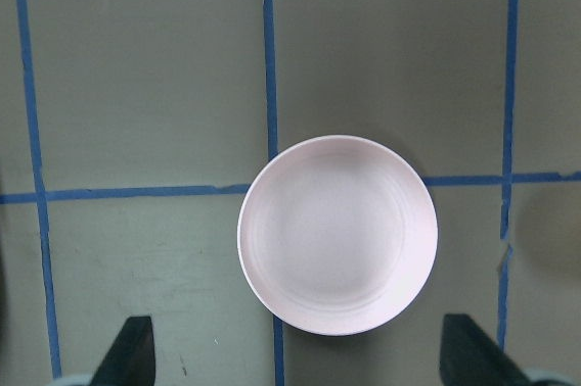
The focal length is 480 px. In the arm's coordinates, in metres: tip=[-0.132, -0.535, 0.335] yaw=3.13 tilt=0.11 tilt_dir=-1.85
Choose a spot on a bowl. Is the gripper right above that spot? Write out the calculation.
Bowl: at (339, 225)
Spot straight below the gripper: (271, 218)
Gap right in the image ≈ 0.069 m
Gap up in the image ≈ -0.007 m
Image right, in the arm's axes = (cos(yaw), sin(yaw)) = (cos(3.13), sin(3.13)) = (-1.000, 0.012)
Image up, in the arm's axes = (-sin(yaw), cos(yaw)) = (-0.012, -1.000)
Move = gap right * image right + gap up * image up = 0.069 * (-1.000, 0.012) + (-0.007) * (-0.012, -1.000) = (-0.069, 0.008) m
Target = tip + move = (-0.132, -0.535) + (-0.069, 0.008) = (-0.201, -0.527) m
Distance to move = sqrt((-0.069)^2 + 0.008^2) = 0.069 m
Lined up (within 0.02 m)? 0.069 >= 0.02, so no
